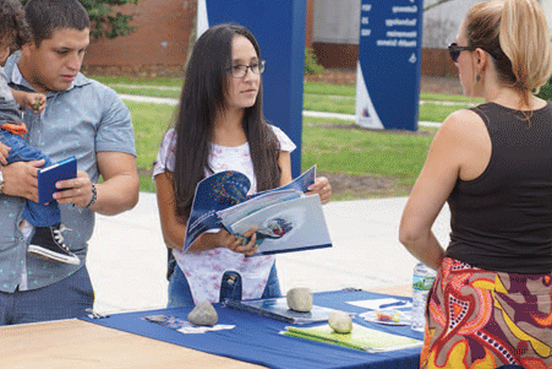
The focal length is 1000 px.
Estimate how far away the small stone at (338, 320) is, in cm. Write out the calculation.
Edges: (328, 322), (352, 322)
True span ≈ 7.7 cm
Span in pixels = 352 − 328 = 24 px
Distance = focal length × true span / span in pixels = 1000 × 7.7 / 24 = 320.8 cm
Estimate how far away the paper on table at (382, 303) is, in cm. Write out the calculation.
Edges: (351, 305), (411, 302)
True span ≈ 22.2 cm
Span in pixels = √((411 − 351)² + (305 − 302)²) = 60 px
Distance = focal length × true span / span in pixels = 1000 × 22.2 / 60 = 370.0 cm
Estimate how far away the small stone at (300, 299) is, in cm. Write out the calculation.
Edges: (286, 299), (312, 299)
True span ≈ 9.1 cm
Span in pixels = 312 − 286 = 26 px
Distance = focal length × true span / span in pixels = 1000 × 9.1 / 26 = 350.0 cm
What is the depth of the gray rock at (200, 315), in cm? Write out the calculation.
Edges: (187, 316), (217, 316)
True span ≈ 9.9 cm
Span in pixels = 217 − 187 = 30 px
Distance = focal length × true span / span in pixels = 1000 × 9.9 / 30 = 330.0 cm
